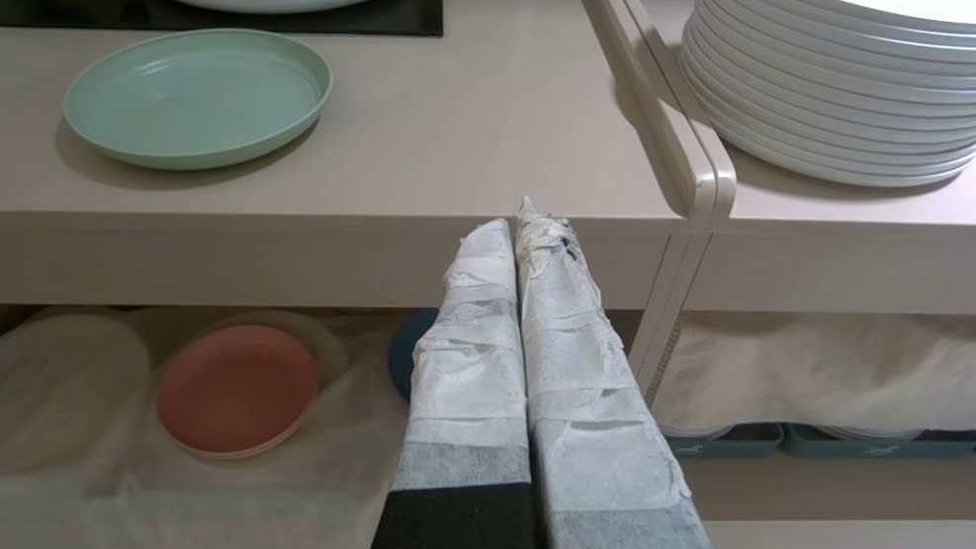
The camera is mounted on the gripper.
From the viewpoint of this photo, the pink plate at (237, 391) is 79.2 centimeters away.
The width across the pink plate at (237, 391) works out to 19.6 centimeters.
The mint-green plate at (198, 97) lies at a distance from the pink plate at (237, 391) of about 41.5 centimeters.
